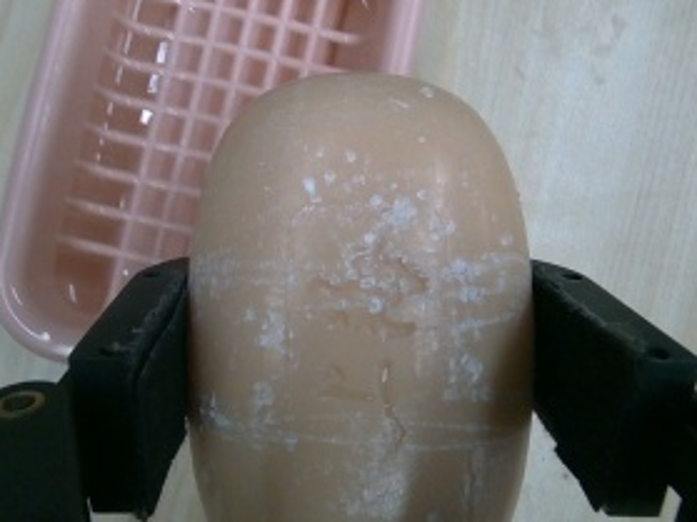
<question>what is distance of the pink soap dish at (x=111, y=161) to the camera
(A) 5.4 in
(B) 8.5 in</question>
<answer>A</answer>
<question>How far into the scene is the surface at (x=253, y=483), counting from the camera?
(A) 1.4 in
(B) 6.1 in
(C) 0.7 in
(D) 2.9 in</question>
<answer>D</answer>
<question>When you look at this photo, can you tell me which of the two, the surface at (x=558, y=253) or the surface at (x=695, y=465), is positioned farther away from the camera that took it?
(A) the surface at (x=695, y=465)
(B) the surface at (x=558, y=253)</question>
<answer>B</answer>
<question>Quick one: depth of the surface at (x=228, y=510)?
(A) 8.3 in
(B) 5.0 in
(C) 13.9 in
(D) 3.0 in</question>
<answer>D</answer>
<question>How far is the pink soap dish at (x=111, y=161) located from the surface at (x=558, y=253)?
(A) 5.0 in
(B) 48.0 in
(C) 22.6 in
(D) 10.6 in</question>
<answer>A</answer>
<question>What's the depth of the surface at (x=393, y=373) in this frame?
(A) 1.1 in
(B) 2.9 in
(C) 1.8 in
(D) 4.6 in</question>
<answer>B</answer>
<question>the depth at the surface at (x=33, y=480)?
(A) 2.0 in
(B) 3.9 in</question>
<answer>A</answer>
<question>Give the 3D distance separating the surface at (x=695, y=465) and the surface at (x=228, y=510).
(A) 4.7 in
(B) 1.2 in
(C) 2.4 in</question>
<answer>C</answer>
